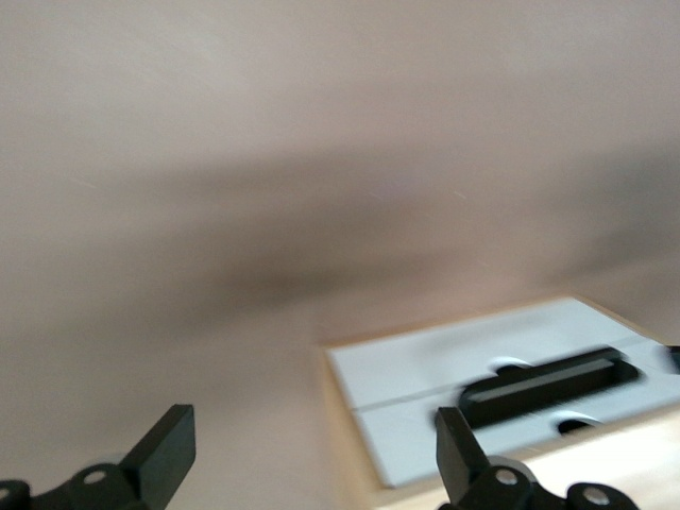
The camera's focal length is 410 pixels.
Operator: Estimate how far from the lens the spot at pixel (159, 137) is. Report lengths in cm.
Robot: About 34.4 cm from the camera.
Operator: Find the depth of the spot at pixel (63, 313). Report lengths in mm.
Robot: The spot at pixel (63, 313) sits about 369 mm away.
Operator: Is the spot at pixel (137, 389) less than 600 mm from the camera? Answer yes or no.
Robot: yes
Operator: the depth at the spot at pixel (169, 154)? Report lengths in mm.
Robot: It's roughly 351 mm from the lens.
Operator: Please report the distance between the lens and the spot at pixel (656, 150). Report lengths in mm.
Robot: Looks like 493 mm.
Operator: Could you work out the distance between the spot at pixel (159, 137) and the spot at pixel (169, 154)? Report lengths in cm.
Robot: It's about 1.5 cm.
